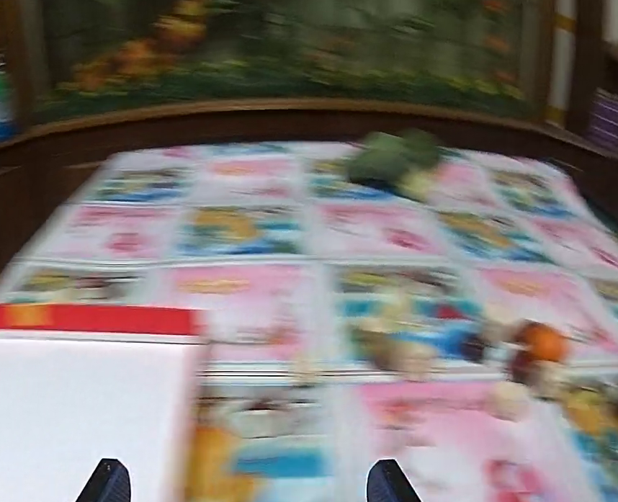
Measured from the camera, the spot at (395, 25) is 138 cm away.
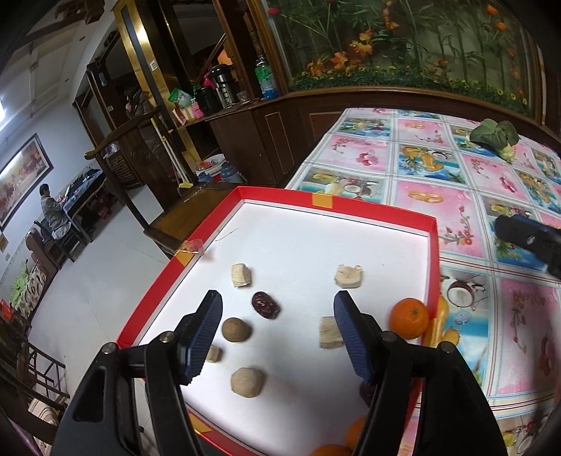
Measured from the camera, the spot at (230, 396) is 14 cm away.
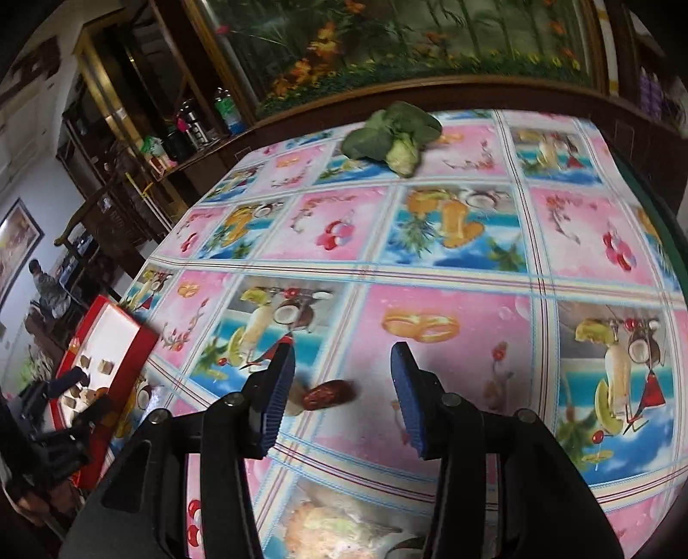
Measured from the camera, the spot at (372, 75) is 92 cm away.
